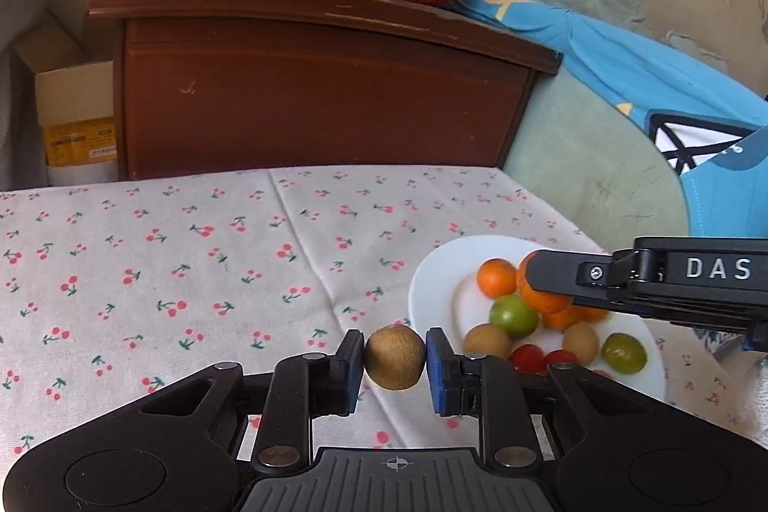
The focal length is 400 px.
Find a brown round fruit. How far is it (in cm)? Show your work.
Location: (395, 357)
Edges: (394, 323), (394, 390)
Size in the image = 390 - 323 = 67 px
Actual size ≈ 2.3 cm
Depth = focal length · actual size / size in the image = 400 · 2.3 / 67 = 13.7 cm
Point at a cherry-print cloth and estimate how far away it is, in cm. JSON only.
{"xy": [128, 273], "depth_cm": 21.8}
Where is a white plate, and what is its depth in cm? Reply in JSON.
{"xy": [436, 279], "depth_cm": 27.7}
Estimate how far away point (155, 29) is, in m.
0.256
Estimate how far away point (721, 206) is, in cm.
26.6
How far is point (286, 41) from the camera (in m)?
0.310
